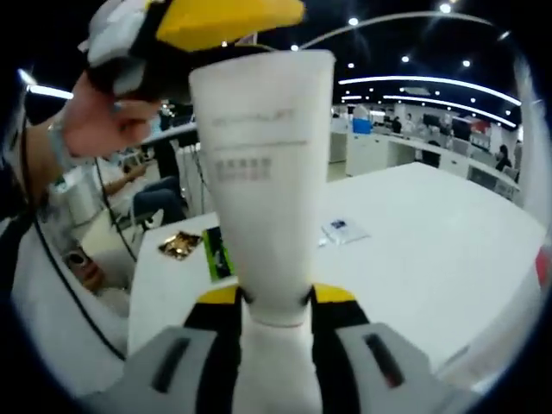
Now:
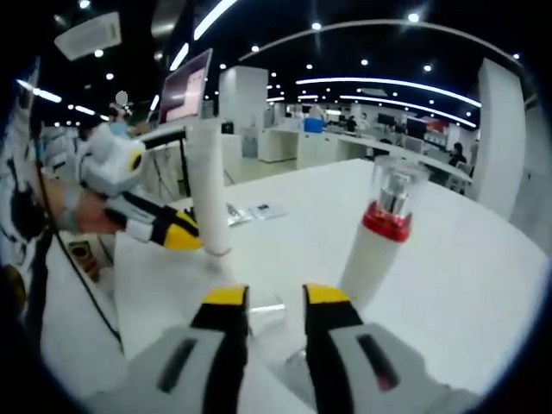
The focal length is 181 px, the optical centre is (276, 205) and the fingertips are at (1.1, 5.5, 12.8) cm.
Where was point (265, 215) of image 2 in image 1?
[344, 237]
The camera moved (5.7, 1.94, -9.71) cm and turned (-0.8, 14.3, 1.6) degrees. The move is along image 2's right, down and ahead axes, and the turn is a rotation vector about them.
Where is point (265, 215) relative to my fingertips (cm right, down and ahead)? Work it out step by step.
In image 1: (344, 237)
Lens distortion: too large to triangulate
Depth ≈ 36.0 cm
Right of the camera = (x − centre x) × depth ÷ focal length = (265 − 276) × 36.0 ÷ 181 = -2.2 cm
Down from the camera = (y − centre y) × depth ÷ focal length = (215 − 205) × 36.0 ÷ 181 = 2.0 cm
From the fingertips = (right, down, depth) − fingertips = (-2.2, 2.0, 36.0) − (1.1, 5.5, 12.8) = (-3.3, -3.5, 23.2) cm
Between the fingers? no
